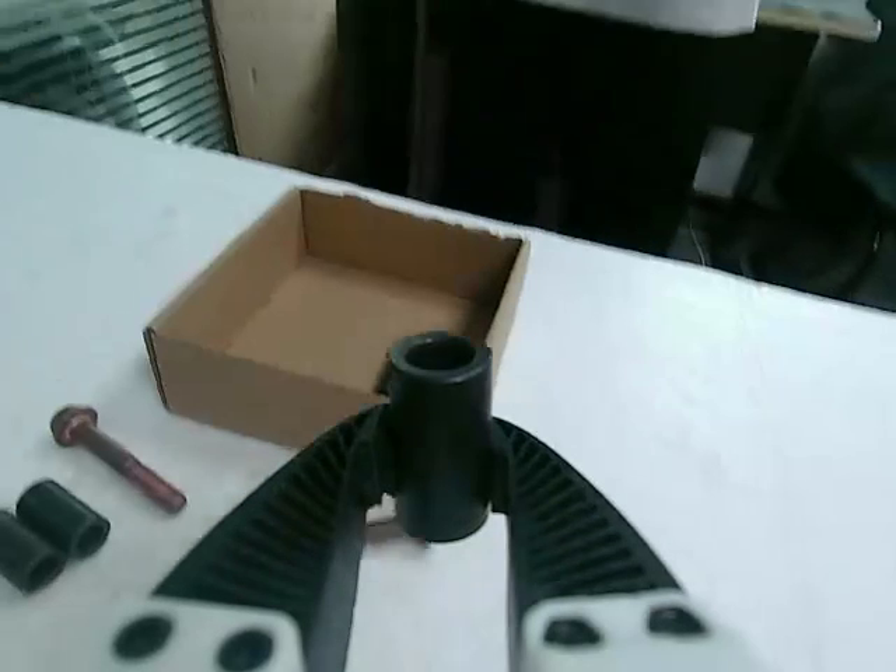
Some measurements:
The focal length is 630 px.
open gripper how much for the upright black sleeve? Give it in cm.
2.2
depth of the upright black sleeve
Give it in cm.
12.1
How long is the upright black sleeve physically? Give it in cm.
4.5
